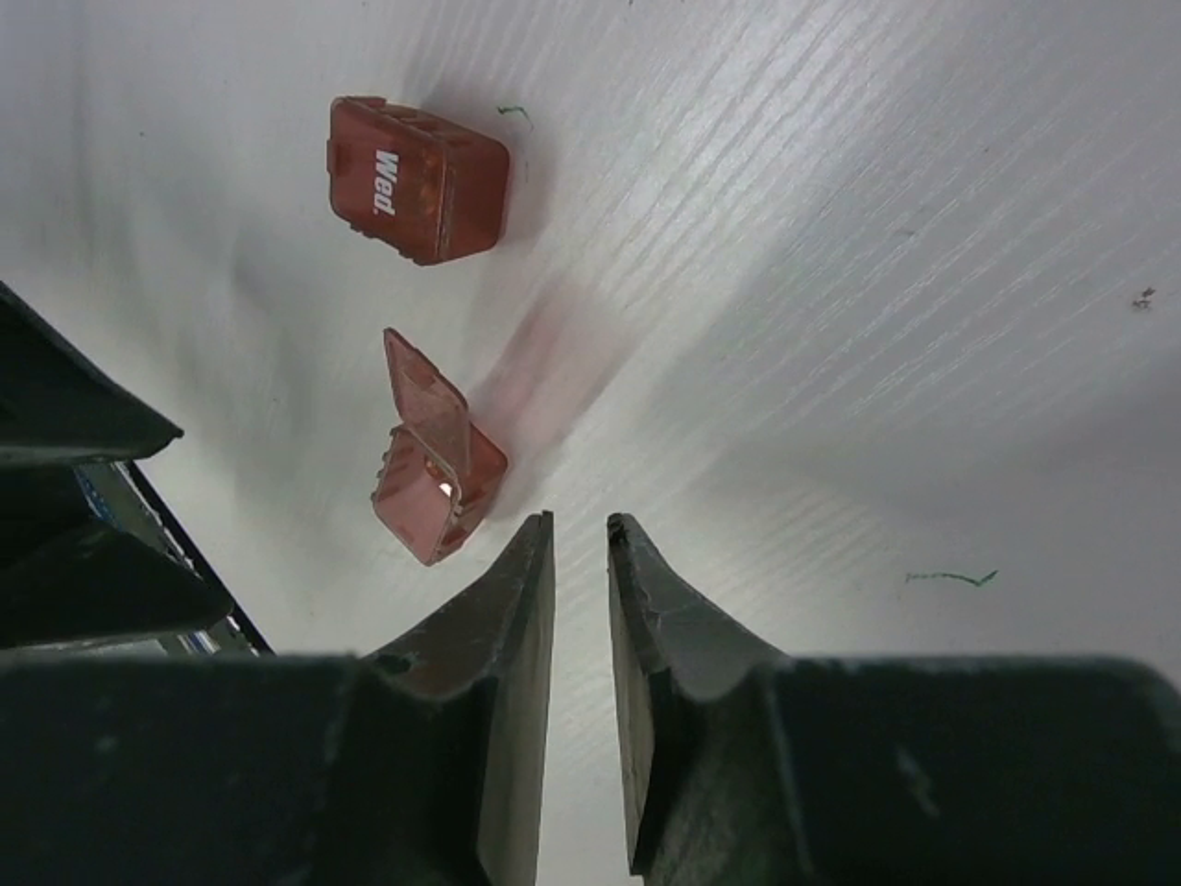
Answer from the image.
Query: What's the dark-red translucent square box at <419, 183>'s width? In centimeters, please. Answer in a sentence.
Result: The span of the dark-red translucent square box at <419, 183> from edge to edge is 3 centimeters.
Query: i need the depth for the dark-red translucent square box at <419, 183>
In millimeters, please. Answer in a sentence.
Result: Looking through the camera, the dark-red translucent square box at <419, 183> is about 155 millimeters away.
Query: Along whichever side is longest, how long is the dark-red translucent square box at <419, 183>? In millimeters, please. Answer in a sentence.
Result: The longest side of the dark-red translucent square box at <419, 183> is approximately 43 millimeters.
